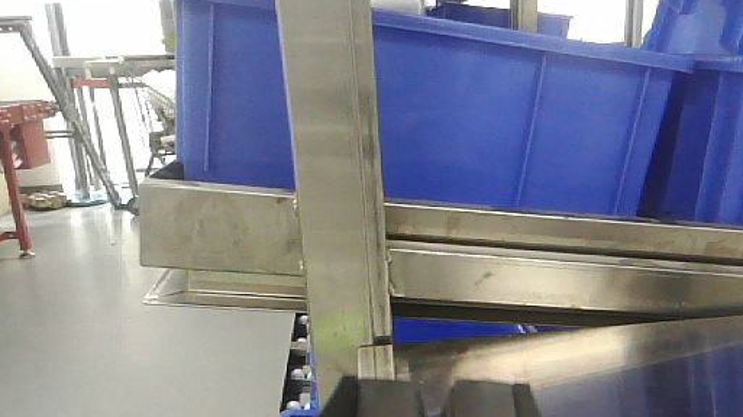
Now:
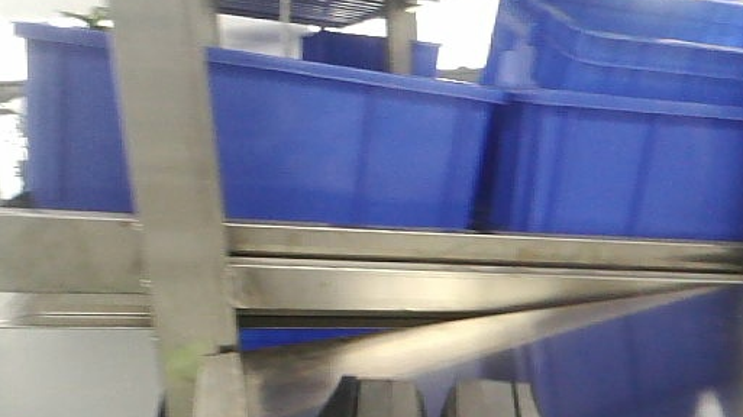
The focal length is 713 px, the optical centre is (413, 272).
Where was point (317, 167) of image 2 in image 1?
[477, 143]
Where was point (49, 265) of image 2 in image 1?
[201, 241]
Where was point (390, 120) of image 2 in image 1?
[561, 91]
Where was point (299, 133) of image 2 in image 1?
[459, 105]
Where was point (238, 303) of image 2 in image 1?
[395, 291]
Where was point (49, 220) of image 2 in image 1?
[203, 194]
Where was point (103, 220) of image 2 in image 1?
[258, 195]
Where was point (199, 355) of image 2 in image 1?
[355, 345]
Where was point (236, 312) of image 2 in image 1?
[393, 300]
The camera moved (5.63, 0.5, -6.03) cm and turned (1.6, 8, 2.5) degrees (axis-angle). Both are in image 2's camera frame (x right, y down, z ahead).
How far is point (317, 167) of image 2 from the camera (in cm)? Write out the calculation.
Match in image 1: (477, 143)
Lens distortion: small
Corrected for the turn = (477, 143) rotated by (-1.6, -8, -2.5) degrees = (372, 163)
Disparity in x = 372 - 317 = 55 px
Pixels from centre = 372 - 413 = -41 px
Depth = (focal length · move right - pixels from centre · move ahead) / disparity = (713 · 5.63 - (-41) · (-6.03)) / 55 = (4014.19 - 247.23) / 55 = 3766.96 / 55 = 68.5 cm
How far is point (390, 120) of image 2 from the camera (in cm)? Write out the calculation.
Match in image 1: (561, 91)
Lens distortion: small
Corrected for the turn = (561, 91) rotated by (-1.6, -8, -2.5) degrees = (451, 111)
Disparity in x = 451 - 390 = 61 px
Pixels from centre = 451 - 413 = 38 px
Depth = (focal length · move right - pixels from centre · move ahead) / disparity = (713 · 5.63 - 38 · (-6.03)) / 61 = (4014.19 - (-229.14)) / 61 = 4243.33 / 61 = 69.6 cm
